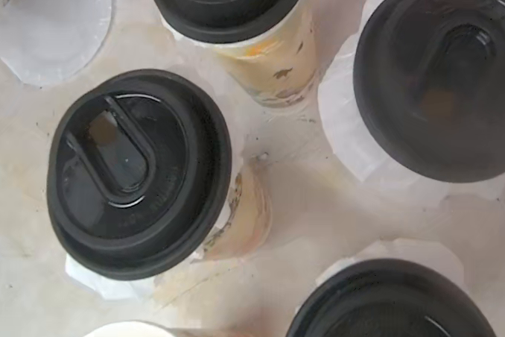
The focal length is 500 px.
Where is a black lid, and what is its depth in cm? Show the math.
Pixel: (138, 186)
Endpoints: (50, 166), (228, 183)
Span in the image = sqrt((228 - 50)**2 + (183 - 166)**2) = 179 px
Actual span ~ 8.0 cm
Depth = focal length * actual span / span in the image = 500 * 8.0 / 179 = 22.3 cm
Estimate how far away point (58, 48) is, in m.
0.468
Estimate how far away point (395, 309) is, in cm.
18.9
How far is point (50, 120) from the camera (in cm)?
44.7
